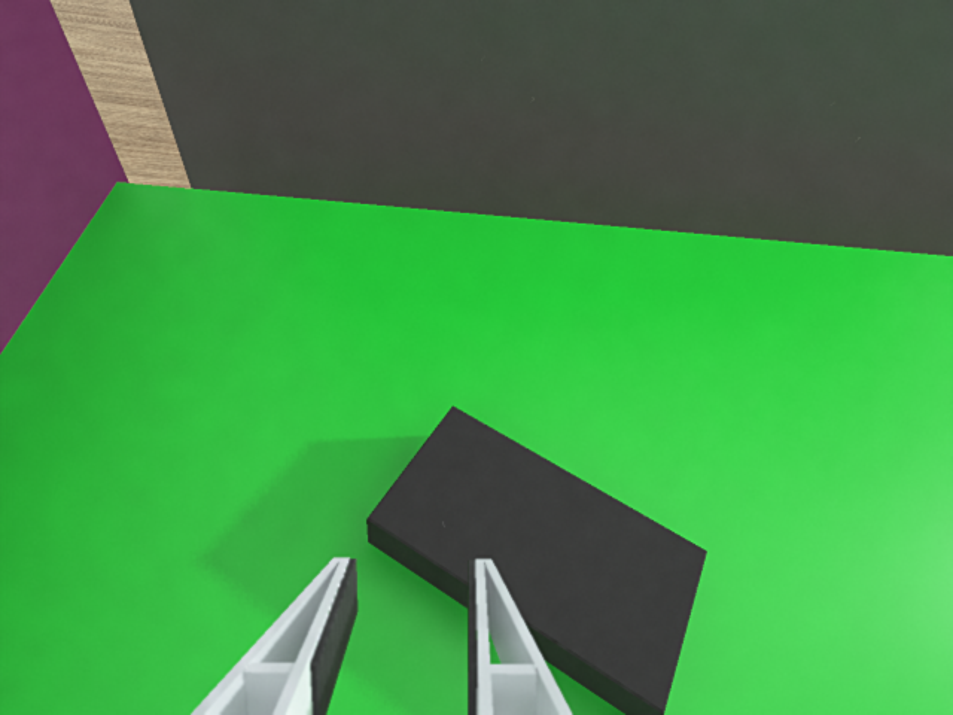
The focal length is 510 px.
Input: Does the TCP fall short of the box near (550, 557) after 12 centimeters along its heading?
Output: no
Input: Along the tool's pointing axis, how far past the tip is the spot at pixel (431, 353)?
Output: Approximately 17 centimeters.
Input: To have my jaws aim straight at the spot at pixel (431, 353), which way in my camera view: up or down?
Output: Up, as the camera sees it.
